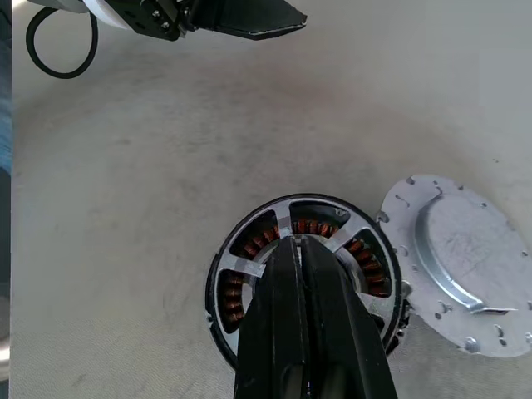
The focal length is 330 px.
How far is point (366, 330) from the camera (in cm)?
6.5
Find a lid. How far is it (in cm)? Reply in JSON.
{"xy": [464, 259], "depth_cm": 13.9}
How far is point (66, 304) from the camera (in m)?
0.18
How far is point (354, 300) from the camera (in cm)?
7.1
